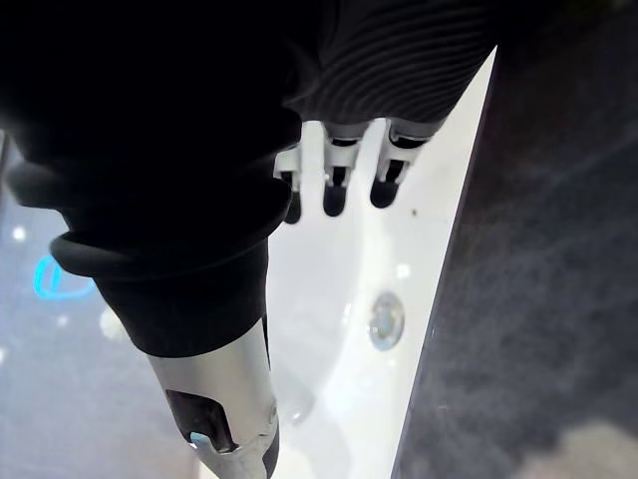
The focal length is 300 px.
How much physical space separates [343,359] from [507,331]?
0.301 meters

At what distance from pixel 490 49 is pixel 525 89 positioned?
3.1cm

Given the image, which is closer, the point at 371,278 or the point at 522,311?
the point at 522,311

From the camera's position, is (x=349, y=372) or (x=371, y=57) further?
(x=349, y=372)

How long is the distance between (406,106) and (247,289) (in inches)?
2.67

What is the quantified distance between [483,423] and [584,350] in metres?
0.028

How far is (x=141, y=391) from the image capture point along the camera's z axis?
419 millimetres

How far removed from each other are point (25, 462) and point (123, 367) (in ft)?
0.562

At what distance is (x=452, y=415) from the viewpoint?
0.216ft

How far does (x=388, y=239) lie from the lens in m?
0.289

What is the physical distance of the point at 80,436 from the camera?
40.1cm

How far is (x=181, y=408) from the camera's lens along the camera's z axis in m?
0.066

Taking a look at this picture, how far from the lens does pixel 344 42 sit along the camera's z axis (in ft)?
0.199

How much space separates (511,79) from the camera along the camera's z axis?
0.210 feet

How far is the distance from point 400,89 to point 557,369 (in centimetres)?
7.0

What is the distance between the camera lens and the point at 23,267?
0.375m

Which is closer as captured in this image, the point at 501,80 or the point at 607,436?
the point at 607,436

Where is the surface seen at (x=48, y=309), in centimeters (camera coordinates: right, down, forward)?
(-33.8, 7.6, 38.5)

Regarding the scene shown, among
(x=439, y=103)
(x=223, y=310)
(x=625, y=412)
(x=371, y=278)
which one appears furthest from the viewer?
(x=371, y=278)

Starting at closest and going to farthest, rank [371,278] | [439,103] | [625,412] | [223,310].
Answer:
[625,412] < [223,310] < [439,103] < [371,278]

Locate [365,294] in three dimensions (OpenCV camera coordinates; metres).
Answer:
(0.057, 0.046, 0.320)

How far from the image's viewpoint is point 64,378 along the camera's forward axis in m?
0.394

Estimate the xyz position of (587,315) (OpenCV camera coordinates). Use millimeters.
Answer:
(34, 8, 37)
